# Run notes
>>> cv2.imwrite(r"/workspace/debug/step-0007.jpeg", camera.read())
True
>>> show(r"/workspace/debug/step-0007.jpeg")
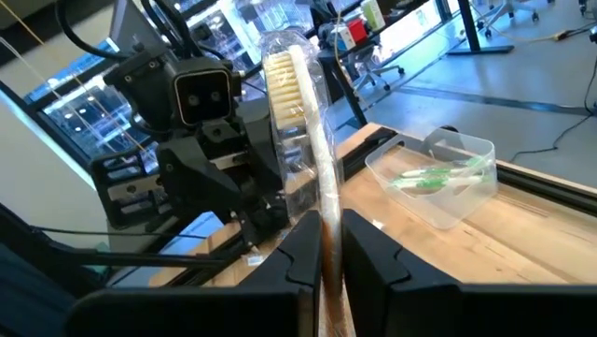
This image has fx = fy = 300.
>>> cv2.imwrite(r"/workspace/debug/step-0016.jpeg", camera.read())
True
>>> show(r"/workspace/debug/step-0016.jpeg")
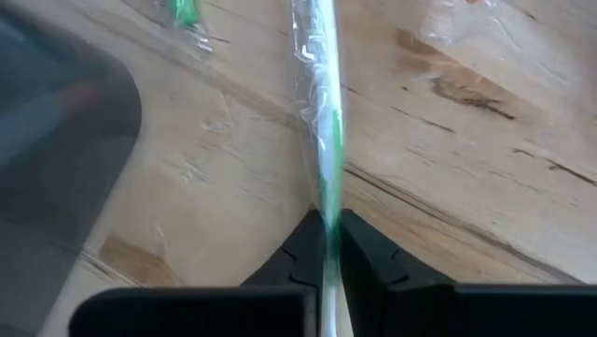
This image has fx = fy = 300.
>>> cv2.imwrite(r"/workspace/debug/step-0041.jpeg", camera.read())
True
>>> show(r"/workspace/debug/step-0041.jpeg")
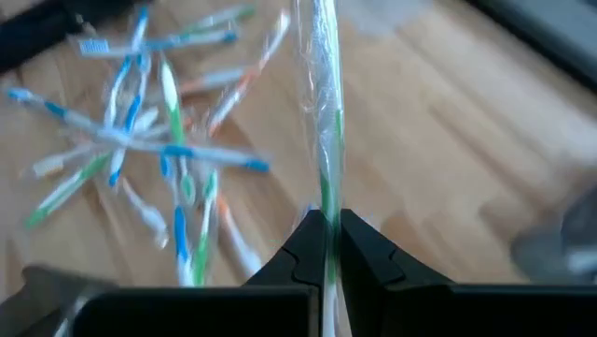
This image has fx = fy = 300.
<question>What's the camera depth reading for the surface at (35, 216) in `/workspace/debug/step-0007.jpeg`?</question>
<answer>3.02 metres</answer>
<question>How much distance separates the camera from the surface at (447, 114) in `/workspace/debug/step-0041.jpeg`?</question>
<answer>0.33 metres</answer>
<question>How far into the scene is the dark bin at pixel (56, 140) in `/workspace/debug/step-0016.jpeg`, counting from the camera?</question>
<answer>0.11 metres</answer>
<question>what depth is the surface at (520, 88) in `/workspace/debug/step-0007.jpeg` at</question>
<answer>2.15 metres</answer>
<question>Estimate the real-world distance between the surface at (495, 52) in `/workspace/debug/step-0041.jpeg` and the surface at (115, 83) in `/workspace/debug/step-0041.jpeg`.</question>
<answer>0.46 metres</answer>
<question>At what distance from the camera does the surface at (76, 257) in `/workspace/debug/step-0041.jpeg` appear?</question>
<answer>0.31 metres</answer>
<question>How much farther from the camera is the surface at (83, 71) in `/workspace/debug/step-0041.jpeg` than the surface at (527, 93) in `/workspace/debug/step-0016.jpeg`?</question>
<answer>0.31 metres</answer>
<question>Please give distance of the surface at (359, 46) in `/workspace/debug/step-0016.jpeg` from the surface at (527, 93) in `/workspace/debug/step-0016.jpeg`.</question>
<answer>0.06 metres</answer>
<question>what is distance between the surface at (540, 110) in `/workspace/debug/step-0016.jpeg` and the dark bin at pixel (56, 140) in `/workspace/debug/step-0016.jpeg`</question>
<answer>0.17 metres</answer>
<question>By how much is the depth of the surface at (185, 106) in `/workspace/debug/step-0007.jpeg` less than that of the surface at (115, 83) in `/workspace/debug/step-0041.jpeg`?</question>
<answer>0.12 metres</answer>
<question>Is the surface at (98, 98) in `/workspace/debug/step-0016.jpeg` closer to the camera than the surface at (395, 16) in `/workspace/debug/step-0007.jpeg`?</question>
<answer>yes</answer>
